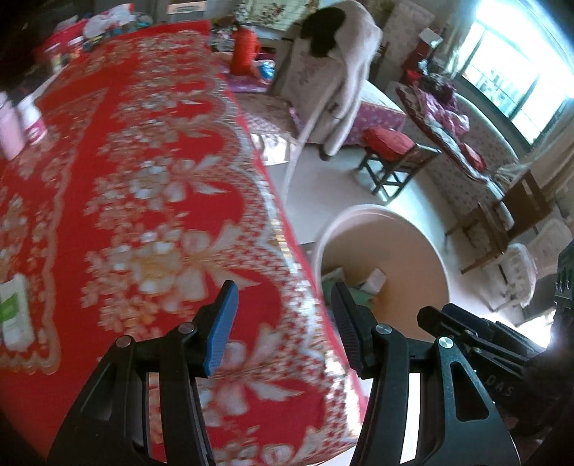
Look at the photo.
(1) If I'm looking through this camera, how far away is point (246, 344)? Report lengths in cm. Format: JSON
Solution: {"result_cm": 15.8}
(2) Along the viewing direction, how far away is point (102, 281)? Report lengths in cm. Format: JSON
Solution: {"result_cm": 14.7}
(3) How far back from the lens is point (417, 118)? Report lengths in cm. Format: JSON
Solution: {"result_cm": 170.5}
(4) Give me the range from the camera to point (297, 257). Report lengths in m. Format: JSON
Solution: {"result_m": 0.219}
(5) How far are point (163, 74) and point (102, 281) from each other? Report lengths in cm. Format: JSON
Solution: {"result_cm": 47.2}
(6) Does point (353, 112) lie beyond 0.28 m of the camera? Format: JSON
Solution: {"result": true}
